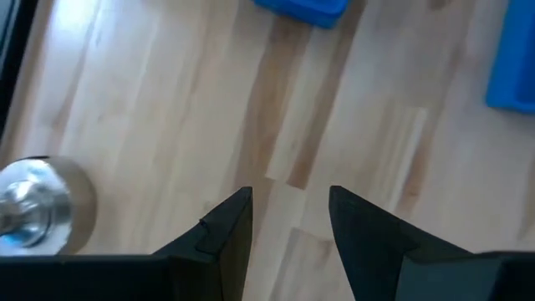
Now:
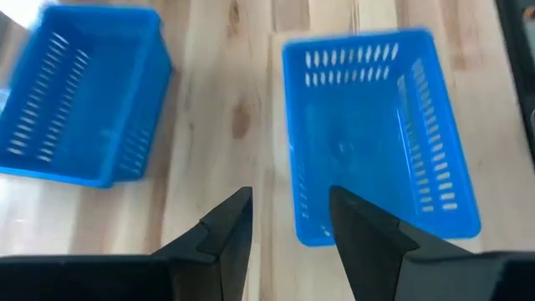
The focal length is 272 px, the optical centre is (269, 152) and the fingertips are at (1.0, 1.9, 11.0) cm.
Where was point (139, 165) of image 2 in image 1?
[334, 13]
